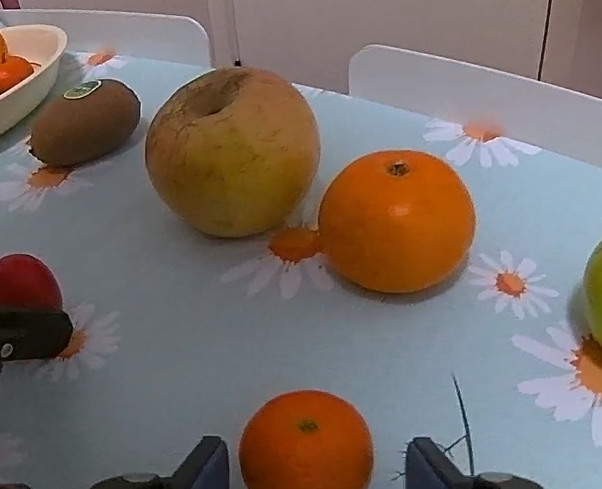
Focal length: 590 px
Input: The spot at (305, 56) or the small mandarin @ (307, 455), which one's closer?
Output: the small mandarin @ (307, 455)
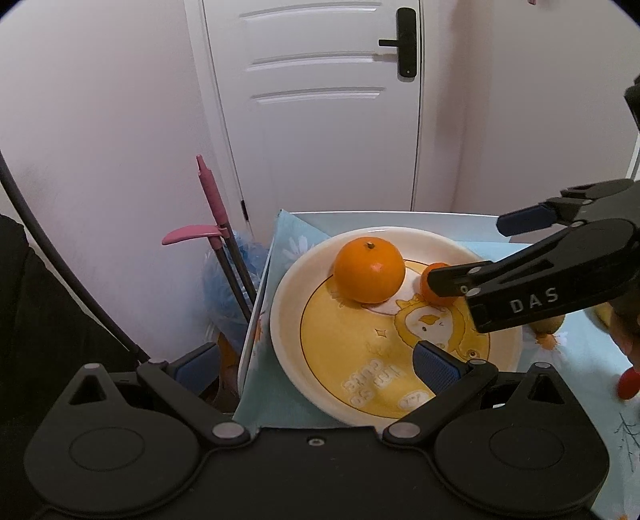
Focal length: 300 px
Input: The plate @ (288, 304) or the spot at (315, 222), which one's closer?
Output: the plate @ (288, 304)
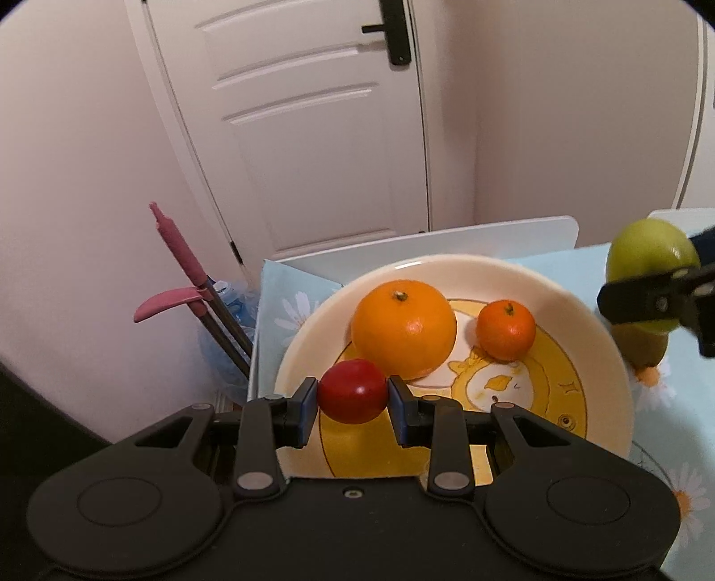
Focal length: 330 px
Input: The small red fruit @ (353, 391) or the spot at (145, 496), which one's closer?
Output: the spot at (145, 496)
